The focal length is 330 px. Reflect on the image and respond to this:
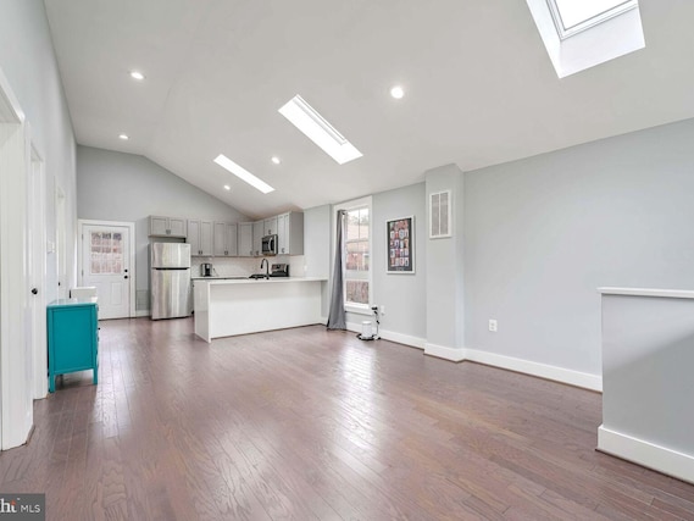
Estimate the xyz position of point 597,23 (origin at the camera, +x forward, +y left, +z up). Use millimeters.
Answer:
(2390, -1814, 1715)

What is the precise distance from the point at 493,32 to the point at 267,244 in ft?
19.6

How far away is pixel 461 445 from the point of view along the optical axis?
2.11 meters

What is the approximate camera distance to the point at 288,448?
82.2 inches

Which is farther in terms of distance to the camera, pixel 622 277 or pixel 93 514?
pixel 622 277

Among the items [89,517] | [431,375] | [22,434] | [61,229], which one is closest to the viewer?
[89,517]

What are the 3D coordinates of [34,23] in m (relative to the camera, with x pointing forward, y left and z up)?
(2.66, 2.46, 1.87)

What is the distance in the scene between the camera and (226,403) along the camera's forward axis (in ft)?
9.12

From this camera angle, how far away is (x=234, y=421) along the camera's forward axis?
8.06 feet

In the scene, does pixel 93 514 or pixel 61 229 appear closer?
pixel 93 514

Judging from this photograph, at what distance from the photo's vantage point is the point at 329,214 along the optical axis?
616 centimetres

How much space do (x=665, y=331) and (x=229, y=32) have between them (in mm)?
4096

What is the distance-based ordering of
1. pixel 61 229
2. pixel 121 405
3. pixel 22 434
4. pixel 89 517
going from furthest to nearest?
pixel 61 229 → pixel 121 405 → pixel 22 434 → pixel 89 517

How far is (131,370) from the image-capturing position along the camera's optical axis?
143 inches

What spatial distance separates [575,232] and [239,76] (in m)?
3.85

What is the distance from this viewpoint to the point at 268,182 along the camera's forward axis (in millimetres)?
6141

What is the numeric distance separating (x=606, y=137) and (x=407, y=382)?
2866 millimetres

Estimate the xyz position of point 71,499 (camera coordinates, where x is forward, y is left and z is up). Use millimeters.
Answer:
(1628, 1332, -1156)

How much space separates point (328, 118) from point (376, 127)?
22.7 inches

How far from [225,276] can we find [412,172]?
5.70m

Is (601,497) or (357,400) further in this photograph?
(357,400)

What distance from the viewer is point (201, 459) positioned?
1.97 metres

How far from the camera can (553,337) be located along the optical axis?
3.27 meters
